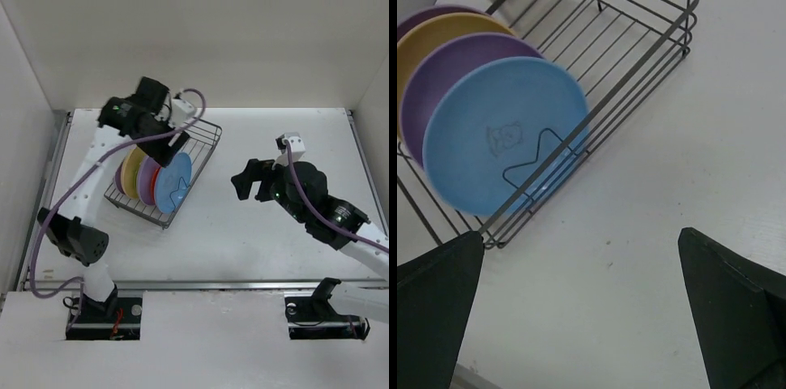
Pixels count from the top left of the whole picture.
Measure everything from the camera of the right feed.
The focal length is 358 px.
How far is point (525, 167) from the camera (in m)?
0.429
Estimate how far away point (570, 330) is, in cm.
42.1
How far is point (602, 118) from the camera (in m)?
0.481
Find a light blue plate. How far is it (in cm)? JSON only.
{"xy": [506, 134], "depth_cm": 40.0}
